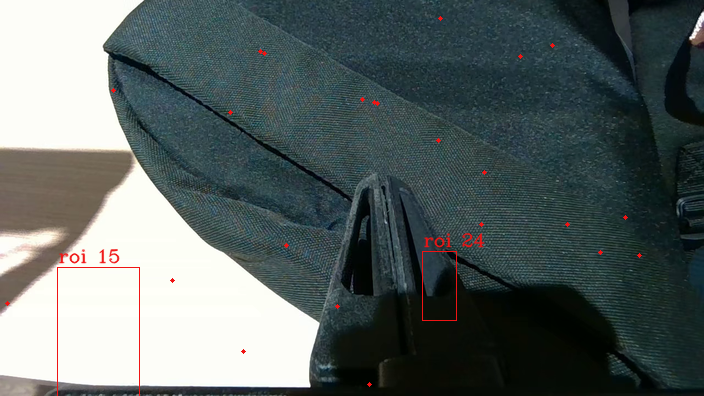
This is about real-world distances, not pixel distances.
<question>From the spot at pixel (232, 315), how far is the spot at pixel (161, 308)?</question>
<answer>4.3 centimeters.</answer>
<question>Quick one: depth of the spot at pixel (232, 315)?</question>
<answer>20.0 centimeters.</answer>
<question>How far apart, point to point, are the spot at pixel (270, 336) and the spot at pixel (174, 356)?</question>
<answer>5.1 centimeters.</answer>
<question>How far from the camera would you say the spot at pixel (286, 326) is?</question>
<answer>19.6 centimeters.</answer>
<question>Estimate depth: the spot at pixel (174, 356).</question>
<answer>18.8 centimeters.</answer>
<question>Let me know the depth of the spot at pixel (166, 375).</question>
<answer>18.3 centimeters.</answer>
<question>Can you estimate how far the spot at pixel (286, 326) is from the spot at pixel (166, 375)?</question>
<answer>6.5 centimeters.</answer>
